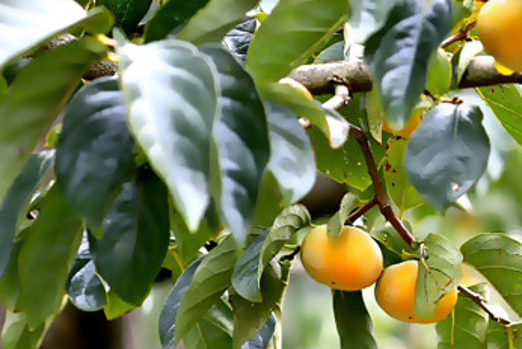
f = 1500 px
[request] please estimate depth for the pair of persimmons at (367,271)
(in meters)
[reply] 1.178 m.
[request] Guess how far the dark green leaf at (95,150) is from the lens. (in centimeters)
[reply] 95.1 cm.
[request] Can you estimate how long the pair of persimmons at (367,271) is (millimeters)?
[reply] 126 mm.
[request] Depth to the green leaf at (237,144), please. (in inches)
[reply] 36.3 in.
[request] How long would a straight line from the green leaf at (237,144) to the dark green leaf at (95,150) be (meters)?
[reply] 0.096 m.
